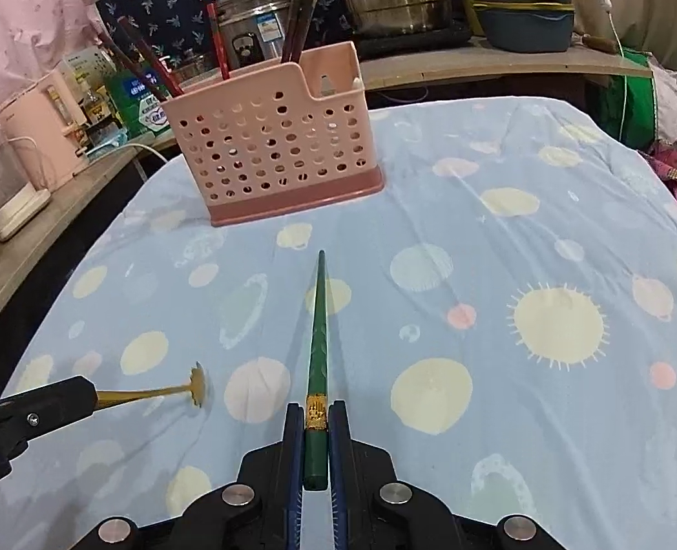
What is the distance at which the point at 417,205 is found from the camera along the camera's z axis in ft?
1.135

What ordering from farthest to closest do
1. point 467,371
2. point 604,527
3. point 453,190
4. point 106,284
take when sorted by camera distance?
1. point 106,284
2. point 453,190
3. point 467,371
4. point 604,527

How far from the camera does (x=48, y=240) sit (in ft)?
1.571

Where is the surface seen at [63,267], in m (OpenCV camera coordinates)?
(-0.547, -0.030, 0.666)

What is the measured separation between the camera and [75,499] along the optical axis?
196 mm

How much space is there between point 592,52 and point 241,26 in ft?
2.736

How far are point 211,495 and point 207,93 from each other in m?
0.334

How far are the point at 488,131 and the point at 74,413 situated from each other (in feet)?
1.602

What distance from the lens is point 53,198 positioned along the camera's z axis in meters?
0.654

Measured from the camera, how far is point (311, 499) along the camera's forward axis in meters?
0.177

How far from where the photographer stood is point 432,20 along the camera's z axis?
0.769 meters

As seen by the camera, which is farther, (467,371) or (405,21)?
(405,21)

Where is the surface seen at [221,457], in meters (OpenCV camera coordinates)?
(-0.067, 0.104, 0.207)

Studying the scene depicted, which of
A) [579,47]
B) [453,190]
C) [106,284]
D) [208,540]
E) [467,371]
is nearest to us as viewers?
[208,540]

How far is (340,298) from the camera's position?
28.1 cm

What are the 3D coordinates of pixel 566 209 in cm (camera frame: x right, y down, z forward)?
(19.4, -6.0, 29.9)

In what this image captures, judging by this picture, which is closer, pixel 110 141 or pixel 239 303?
pixel 239 303

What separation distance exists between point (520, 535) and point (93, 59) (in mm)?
1535

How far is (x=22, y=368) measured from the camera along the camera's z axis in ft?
1.047

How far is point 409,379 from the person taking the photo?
220 millimetres

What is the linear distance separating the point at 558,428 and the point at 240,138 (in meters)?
0.335

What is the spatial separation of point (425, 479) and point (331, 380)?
83 millimetres

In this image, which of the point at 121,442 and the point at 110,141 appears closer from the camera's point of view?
the point at 121,442
